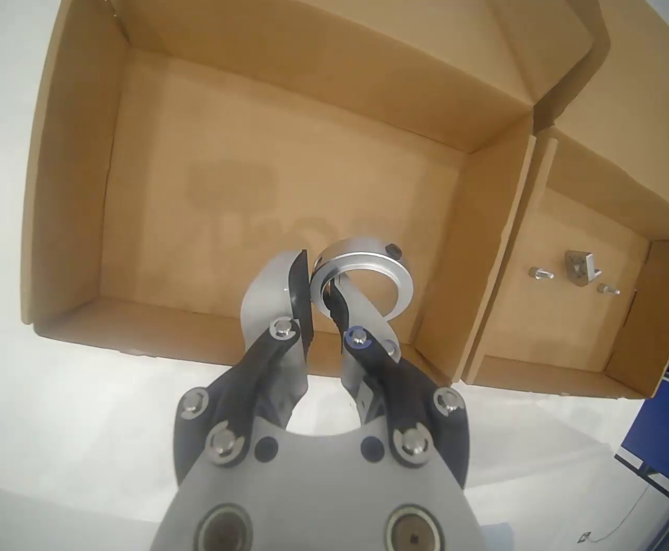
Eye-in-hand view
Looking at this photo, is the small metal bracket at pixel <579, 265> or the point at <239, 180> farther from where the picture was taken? small metal bracket at pixel <579, 265>
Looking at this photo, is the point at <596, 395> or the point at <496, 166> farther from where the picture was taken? point at <596, 395>
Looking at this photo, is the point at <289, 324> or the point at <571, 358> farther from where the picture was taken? point at <571, 358>
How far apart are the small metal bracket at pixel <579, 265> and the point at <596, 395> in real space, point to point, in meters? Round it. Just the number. 0.15
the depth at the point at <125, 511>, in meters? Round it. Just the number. 0.23
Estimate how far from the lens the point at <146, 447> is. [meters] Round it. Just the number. 0.23
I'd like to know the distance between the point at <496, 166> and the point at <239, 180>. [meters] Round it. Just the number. 0.23
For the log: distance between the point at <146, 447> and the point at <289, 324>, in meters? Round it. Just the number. 0.27
